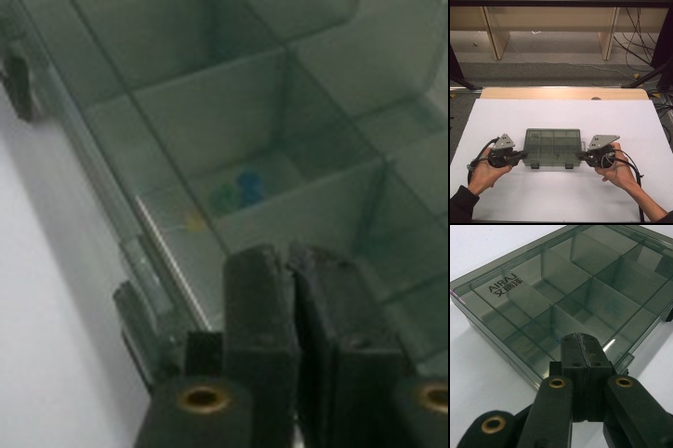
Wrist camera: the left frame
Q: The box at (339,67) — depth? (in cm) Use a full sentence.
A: From where the picture was taken, the box at (339,67) is about 19.8 cm away.
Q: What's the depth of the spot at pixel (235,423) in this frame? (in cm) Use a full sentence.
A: Relative to the camera, the spot at pixel (235,423) sits at a depth of 6.3 cm.
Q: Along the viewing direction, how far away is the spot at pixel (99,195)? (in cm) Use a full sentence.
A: Along the camera's viewing axis, the spot at pixel (99,195) is 16.7 cm out.
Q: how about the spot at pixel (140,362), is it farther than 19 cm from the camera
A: No.
